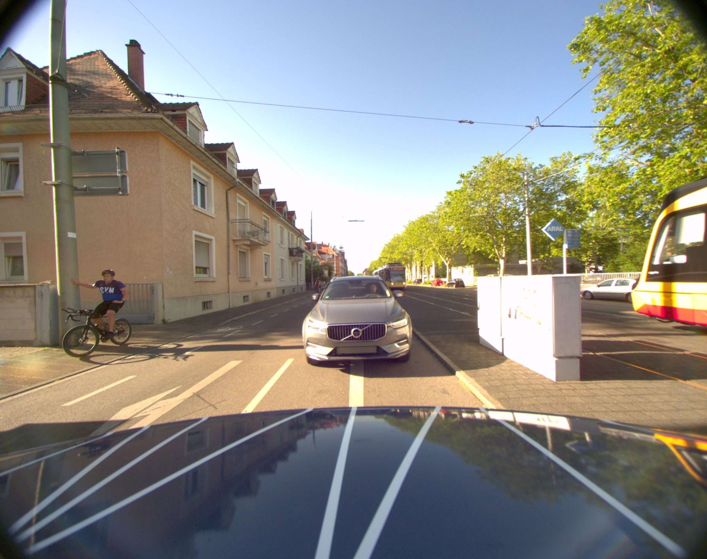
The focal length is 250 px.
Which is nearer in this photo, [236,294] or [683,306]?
[683,306]

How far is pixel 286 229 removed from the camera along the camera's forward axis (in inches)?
1013

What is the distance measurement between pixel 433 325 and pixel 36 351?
33.7 feet

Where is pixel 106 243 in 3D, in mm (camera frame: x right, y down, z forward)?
(-9235, -1419, 9215)

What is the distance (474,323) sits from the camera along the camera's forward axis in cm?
828

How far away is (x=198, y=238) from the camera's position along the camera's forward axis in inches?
453

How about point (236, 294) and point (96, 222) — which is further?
point (236, 294)

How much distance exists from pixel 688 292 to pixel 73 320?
13.1 metres

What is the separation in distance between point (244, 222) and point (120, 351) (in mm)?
11856

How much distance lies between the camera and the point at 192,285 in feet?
36.0

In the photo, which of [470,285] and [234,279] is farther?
[470,285]

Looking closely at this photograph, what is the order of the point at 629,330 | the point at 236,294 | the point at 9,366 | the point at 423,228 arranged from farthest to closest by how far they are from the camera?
1. the point at 423,228
2. the point at 236,294
3. the point at 629,330
4. the point at 9,366

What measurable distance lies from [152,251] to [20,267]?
18.5 ft

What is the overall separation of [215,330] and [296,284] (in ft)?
68.5

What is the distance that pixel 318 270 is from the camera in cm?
3873

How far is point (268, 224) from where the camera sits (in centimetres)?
2083

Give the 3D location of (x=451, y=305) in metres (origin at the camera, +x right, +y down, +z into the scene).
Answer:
(5.29, 1.26, 13.67)

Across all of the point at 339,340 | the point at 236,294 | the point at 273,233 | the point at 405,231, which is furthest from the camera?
the point at 405,231

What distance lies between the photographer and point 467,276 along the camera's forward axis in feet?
152

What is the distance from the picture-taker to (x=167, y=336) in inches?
316

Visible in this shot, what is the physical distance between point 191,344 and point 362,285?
5344 mm

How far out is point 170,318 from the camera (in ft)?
31.4

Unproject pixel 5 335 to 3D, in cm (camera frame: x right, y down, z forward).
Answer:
(-816, 123, 580)
